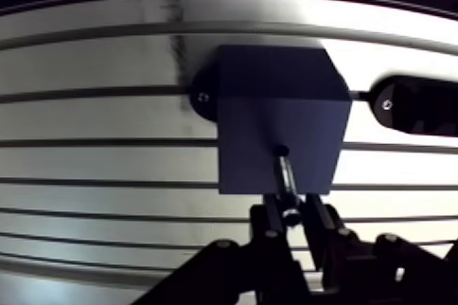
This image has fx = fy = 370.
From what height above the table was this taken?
23.4 centimetres.
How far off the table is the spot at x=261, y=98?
6.9 centimetres.
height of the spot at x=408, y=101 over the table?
2.0 centimetres.
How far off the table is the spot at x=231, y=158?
7.0 centimetres.
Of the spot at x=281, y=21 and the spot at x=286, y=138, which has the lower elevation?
The spot at x=281, y=21.
